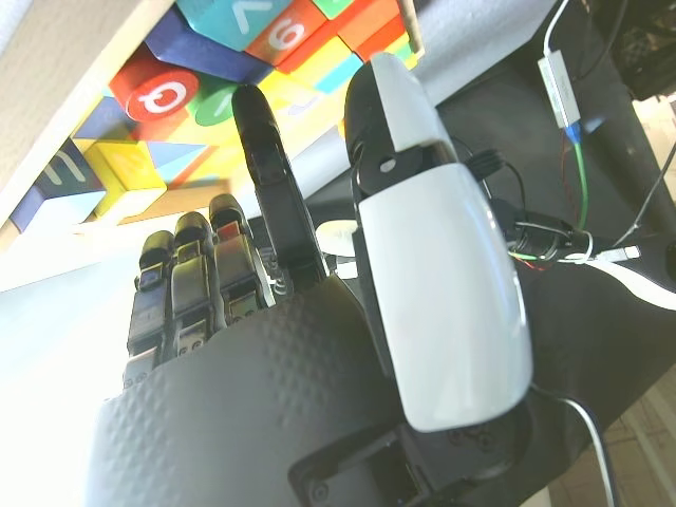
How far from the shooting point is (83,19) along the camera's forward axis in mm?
91

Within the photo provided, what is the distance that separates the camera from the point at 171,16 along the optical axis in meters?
0.099

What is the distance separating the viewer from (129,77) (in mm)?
105

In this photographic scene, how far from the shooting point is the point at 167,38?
0.102 m

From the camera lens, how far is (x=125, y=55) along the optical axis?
0.100m

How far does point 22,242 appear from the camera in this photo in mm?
135
